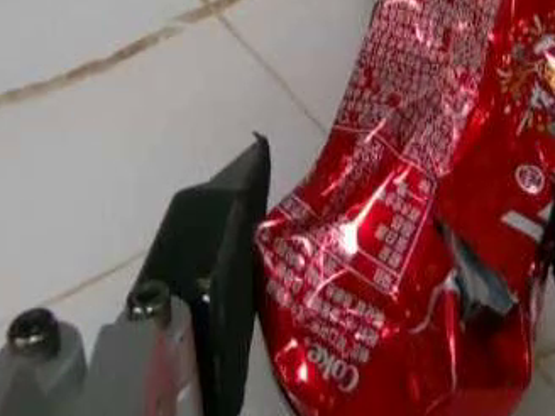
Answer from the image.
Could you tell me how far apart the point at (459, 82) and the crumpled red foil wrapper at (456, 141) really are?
roughly 0.4 inches
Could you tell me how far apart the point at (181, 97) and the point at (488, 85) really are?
roughly 3.5 inches
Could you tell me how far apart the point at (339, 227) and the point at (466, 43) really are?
roughly 1.6 inches
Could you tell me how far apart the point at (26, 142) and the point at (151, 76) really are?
roughly 1.5 inches
